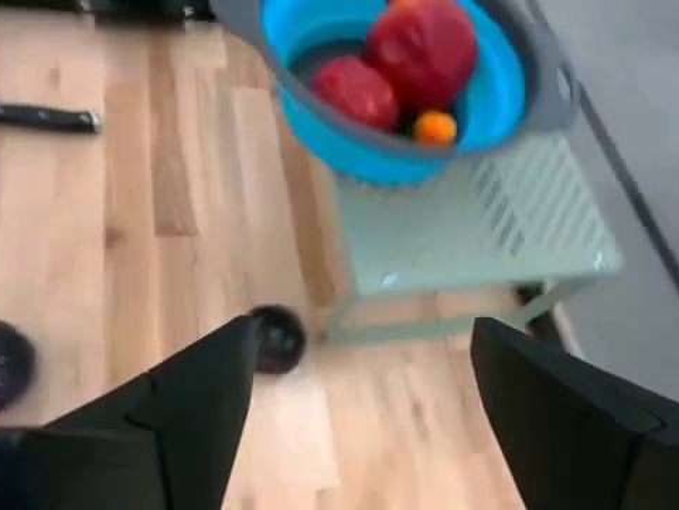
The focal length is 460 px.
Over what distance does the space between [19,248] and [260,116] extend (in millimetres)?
269

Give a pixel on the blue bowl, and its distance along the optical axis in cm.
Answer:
(508, 88), 30.8 cm

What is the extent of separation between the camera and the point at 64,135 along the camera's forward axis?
17.19 inches

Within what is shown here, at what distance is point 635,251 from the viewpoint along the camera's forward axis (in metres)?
1.588

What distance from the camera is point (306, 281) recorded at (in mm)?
436

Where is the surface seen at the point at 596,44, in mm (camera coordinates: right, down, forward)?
(1110, -909, 2026)

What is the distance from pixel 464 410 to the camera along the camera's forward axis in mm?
421

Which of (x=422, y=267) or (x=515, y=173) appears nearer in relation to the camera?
(x=422, y=267)

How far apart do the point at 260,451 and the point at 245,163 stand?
27.8 cm

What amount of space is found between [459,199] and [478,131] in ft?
0.195

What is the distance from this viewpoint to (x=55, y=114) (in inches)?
16.90

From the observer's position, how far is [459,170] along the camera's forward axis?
0.359 metres

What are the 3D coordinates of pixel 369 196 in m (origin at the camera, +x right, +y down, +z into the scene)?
(0.021, -0.041, 0.325)

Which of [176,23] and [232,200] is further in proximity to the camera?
[176,23]

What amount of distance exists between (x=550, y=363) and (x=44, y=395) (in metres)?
0.375

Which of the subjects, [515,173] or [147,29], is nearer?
[515,173]

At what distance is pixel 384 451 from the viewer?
1.264 ft

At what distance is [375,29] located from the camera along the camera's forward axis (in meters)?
0.309
